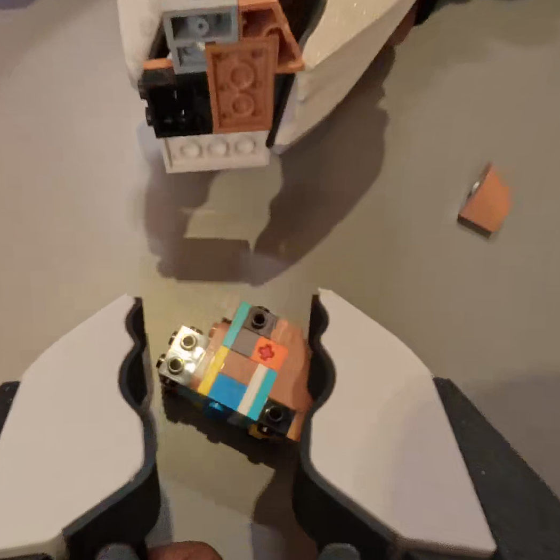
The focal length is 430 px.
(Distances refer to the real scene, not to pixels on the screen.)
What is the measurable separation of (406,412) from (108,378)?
61 millimetres

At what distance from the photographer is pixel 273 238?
18.4cm

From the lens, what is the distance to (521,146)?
23.5 cm

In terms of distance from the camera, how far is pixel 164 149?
12.7 centimetres

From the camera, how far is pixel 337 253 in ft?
0.616

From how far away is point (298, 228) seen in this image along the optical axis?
18.9cm

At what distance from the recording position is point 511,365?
184 mm

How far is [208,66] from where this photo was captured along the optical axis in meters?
0.104

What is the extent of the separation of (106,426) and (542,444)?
170 mm

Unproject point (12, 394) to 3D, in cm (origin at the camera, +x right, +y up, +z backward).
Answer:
(-5.5, -2.4, -8.0)

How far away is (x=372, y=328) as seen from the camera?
110mm

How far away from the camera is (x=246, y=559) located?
13.2cm

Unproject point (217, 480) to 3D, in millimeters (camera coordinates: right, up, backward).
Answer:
(-22, -71, -140)

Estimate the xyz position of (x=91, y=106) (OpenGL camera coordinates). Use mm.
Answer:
(-85, 75, -190)
